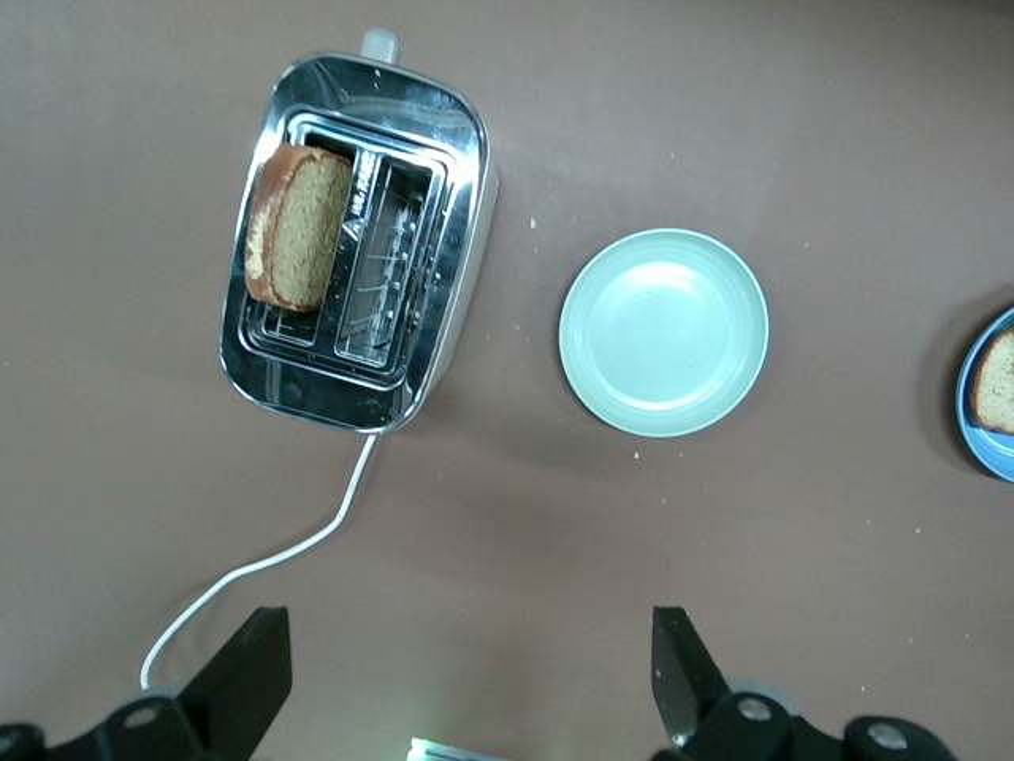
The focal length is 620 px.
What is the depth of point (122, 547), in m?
0.652
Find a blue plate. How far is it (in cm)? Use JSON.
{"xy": [976, 436], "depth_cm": 60.5}
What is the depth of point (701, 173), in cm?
57.3
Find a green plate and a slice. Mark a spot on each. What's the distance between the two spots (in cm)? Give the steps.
Green plate: pixel (663, 321), depth ≈ 59.3 cm
Slice: pixel (301, 194), depth ≈ 38.1 cm
Difference in the image plane ≈ 28.2 cm
Depth difference = 59.3 - 38.1 = 21.2 cm
Total distance = sqrt(difference in the image plane^2 + depth difference^2) = sqrt(28.2^2 + 21.2^2) = 35.3 cm
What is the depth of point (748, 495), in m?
0.635
